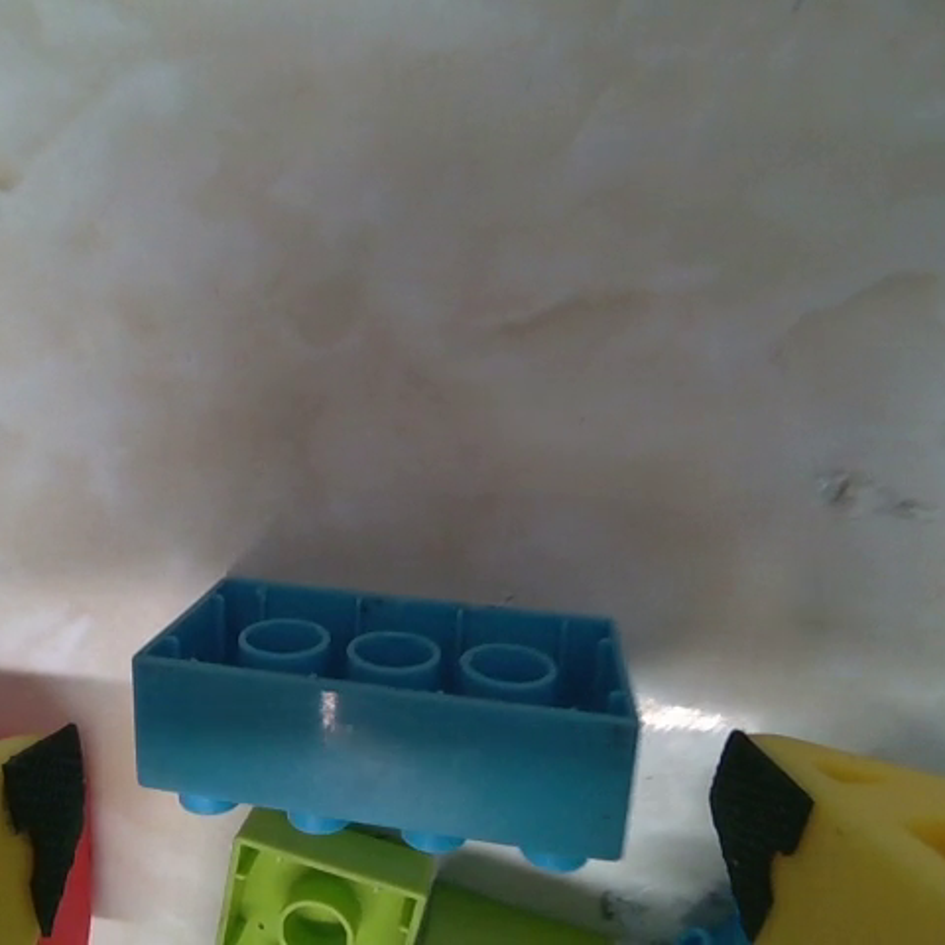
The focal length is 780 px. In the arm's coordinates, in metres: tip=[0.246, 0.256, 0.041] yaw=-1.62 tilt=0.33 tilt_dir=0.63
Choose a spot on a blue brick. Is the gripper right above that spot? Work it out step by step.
Blue brick: at (436, 749)
Where the gripper would land: (400, 758)
Error right in the picture ≈ 0.005 m
Error up in the picture ≈ 0.002 m
Picture right, in the arm's axes = (cos(yaw), sin(yaw)) = (cos(-1.62), sin(-1.62)) = (-0.049, -0.999)
Picture up, in the arm's axes = (-sin(yaw), cos(yaw)) = (0.999, -0.049)
Move = error right · picture right + error up · picture up = 0.005 · (-0.049, -0.999) + 0.002 · (0.999, -0.049) = (0.002, -0.005) m
New position = tip + move = (0.246, 0.256) + (0.002, -0.005) = (0.248, 0.251) m
Length of the move = √(0.002² + (-0.005)²) = 0.005 m
Lined up (within 0.02 m)? 0.005 < 0.02, so yes
